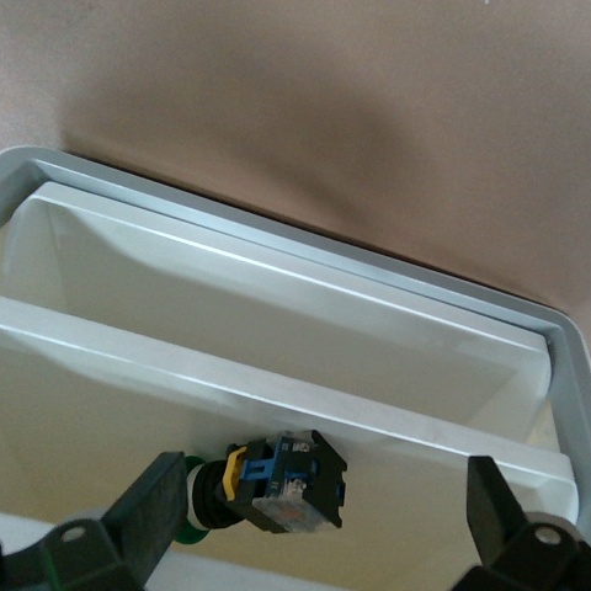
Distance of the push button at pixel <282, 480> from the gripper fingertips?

34mm.

